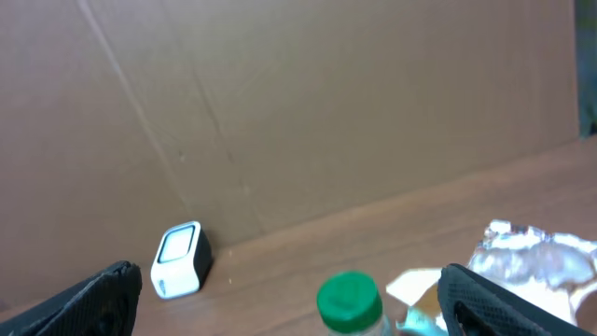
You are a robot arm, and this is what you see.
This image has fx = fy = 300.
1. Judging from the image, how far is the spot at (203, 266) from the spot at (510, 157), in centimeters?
~64.8 centimeters
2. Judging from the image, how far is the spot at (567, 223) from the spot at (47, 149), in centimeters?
~93.8 centimeters
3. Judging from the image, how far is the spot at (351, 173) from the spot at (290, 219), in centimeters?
~16.9 centimeters
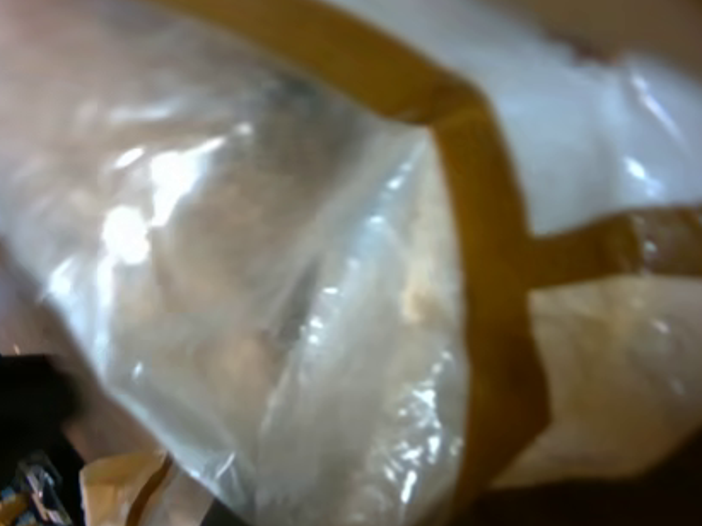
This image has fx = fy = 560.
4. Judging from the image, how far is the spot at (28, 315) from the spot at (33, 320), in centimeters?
~0.9 centimeters
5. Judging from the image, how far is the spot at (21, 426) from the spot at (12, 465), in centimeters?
~1.2 centimeters
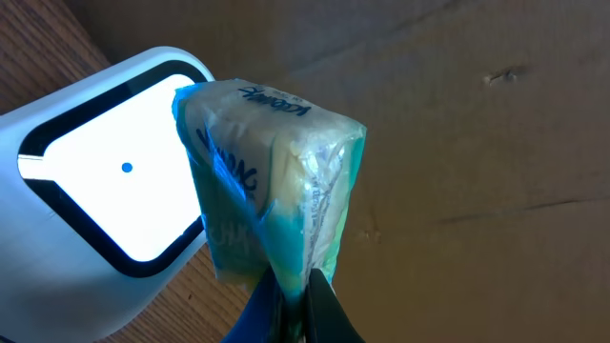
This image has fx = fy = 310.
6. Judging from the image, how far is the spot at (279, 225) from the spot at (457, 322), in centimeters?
~30.8 centimeters
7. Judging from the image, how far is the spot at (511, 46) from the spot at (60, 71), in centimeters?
~25.2 centimeters
